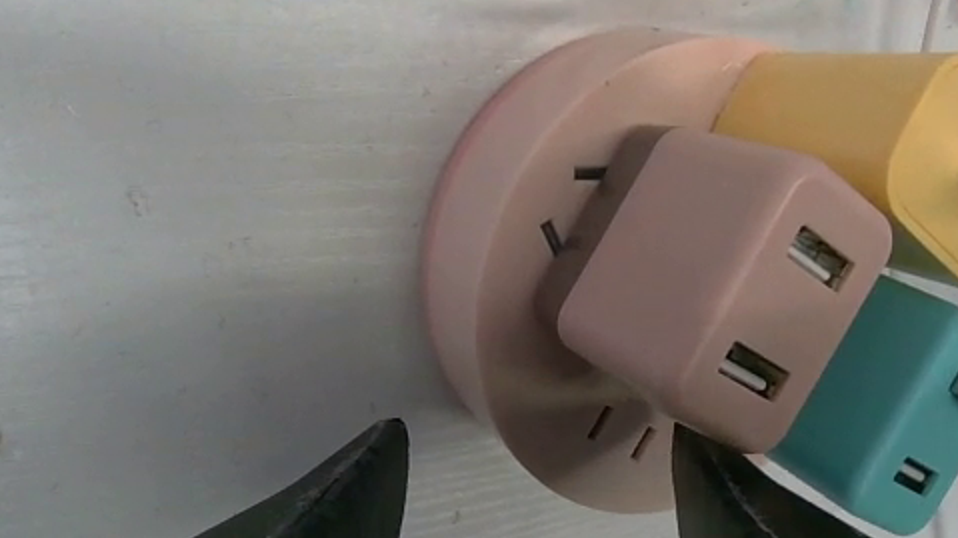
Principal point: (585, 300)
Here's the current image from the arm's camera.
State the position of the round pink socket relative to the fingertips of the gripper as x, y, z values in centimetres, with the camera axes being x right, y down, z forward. (0.6, 0.0, 0.3)
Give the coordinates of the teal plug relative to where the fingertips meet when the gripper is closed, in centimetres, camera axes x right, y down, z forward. (5.7, -0.1, -2.0)
